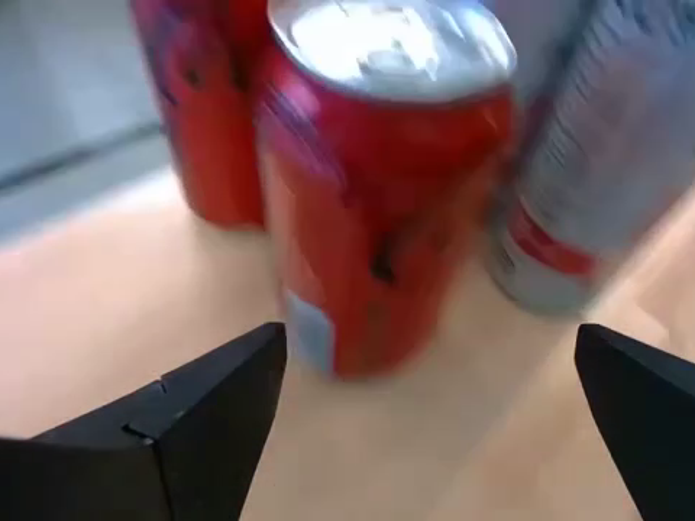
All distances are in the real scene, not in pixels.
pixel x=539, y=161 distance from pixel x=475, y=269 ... 6.7 centimetres.
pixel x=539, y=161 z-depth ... 17.2 centimetres.
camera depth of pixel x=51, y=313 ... 19.4 centimetres.
